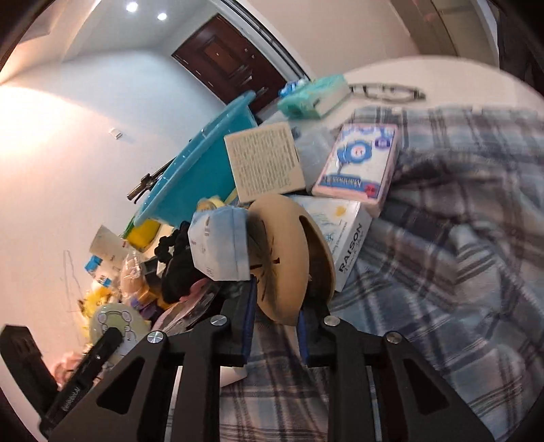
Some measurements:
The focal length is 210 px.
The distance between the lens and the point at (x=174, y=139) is 1.63 m.
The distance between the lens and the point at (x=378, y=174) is 0.12 m.
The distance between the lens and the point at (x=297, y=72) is 2.26 m.
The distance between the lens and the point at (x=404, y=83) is 0.20 m.
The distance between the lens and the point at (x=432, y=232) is 0.10 m.
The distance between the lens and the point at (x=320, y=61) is 1.06 m.
